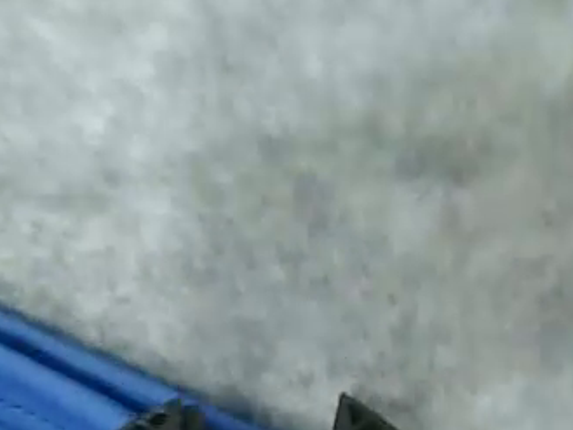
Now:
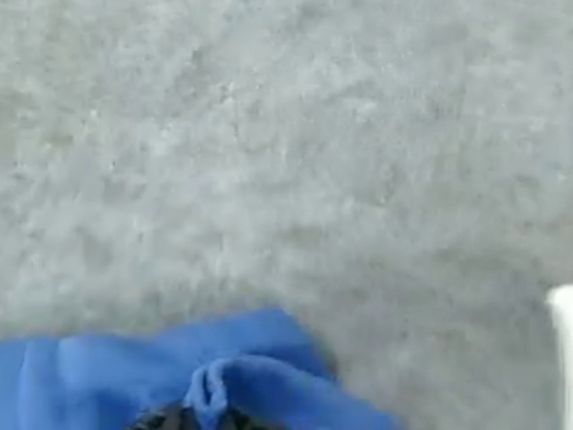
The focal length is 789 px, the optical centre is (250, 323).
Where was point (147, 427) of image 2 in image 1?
on the gripper
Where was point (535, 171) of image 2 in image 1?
out of view
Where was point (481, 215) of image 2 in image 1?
out of view
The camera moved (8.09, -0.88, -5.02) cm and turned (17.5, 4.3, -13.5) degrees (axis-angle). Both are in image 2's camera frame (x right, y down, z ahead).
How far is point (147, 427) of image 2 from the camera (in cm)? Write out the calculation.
Same point in image 1: it moves with the camera, so can't triangulate
Depth: about 12.5 cm
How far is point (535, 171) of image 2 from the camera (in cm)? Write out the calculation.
Same point in image 1: out of view, so can't triangulate
Depth: about 14.9 cm
